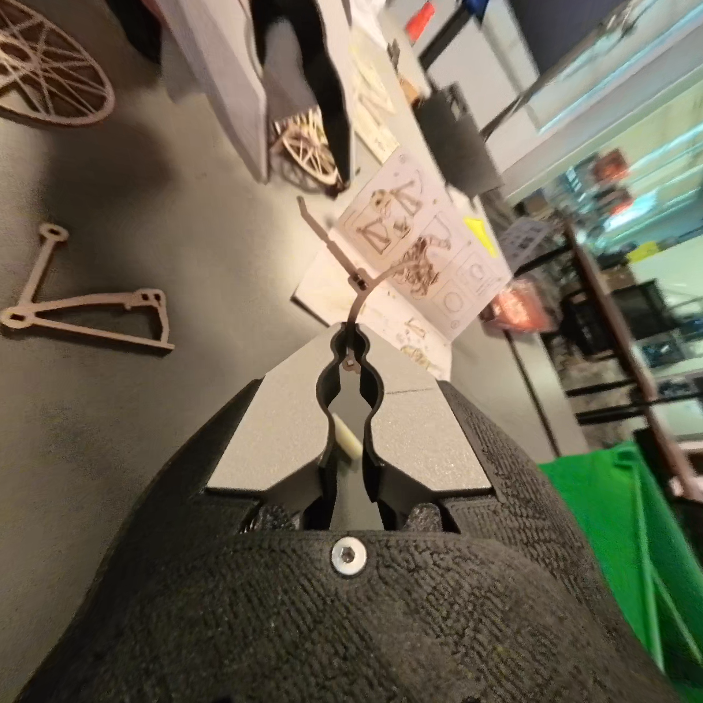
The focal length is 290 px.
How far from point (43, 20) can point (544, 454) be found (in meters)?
0.528

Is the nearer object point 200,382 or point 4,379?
point 4,379

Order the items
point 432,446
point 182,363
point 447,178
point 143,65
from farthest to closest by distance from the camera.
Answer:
point 447,178, point 143,65, point 182,363, point 432,446

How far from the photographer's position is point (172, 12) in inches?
3.73

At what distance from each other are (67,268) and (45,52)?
0.372ft

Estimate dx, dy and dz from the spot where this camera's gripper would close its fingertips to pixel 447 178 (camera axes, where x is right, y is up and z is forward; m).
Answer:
(0.186, 0.319, 0.416)

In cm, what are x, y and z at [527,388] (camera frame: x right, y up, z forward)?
(24.6, -5.1, 41.1)

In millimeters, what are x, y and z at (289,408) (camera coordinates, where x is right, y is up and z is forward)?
(-18, -17, 86)

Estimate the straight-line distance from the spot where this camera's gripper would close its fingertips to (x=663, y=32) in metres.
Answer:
5.832

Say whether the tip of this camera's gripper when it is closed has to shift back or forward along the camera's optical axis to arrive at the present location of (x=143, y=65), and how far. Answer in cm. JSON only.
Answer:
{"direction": "forward", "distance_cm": 1.9}

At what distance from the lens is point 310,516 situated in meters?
0.144

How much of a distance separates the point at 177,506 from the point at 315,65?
178 millimetres

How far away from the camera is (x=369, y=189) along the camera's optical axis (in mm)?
238

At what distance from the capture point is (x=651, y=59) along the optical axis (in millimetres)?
3517

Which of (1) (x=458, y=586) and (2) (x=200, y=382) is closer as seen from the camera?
(1) (x=458, y=586)

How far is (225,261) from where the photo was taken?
0.163 metres

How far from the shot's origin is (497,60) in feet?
10.046

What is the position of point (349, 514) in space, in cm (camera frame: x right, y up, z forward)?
(-0.1, -8.8, 15.9)

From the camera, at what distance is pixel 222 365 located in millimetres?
141

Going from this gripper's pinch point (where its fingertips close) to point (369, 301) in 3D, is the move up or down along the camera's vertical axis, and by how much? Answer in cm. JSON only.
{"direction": "up", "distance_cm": 2.6}

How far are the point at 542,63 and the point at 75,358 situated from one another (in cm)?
249.2

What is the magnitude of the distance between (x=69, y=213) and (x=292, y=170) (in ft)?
0.514

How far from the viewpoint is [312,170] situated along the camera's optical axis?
0.748 feet

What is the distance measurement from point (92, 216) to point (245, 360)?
3.47 inches

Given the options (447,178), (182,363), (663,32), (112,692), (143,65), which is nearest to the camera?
(112,692)

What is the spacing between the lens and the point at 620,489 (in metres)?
0.178

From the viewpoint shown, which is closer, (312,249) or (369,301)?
(312,249)
